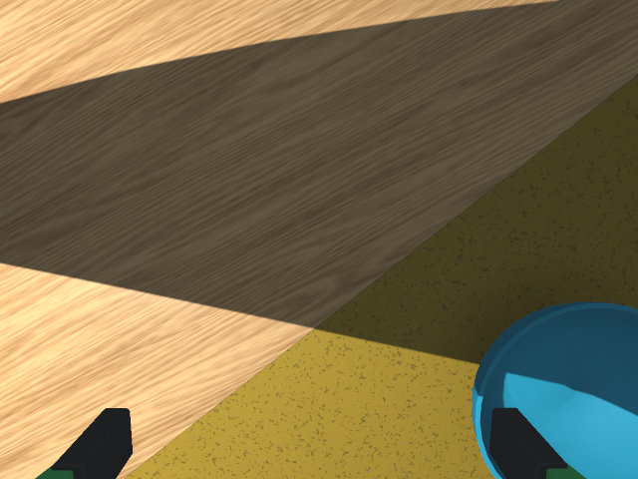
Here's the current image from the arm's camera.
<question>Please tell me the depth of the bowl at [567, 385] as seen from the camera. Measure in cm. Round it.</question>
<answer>About 27 cm.</answer>
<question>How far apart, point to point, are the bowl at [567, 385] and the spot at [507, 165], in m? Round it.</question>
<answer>About 0.16 m.</answer>
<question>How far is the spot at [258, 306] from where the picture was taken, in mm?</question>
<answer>About 272 mm.</answer>
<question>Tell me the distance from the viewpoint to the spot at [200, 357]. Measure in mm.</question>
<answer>About 277 mm.</answer>
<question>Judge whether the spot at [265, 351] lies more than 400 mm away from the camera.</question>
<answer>No.</answer>
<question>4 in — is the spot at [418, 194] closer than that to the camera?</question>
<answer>No.</answer>
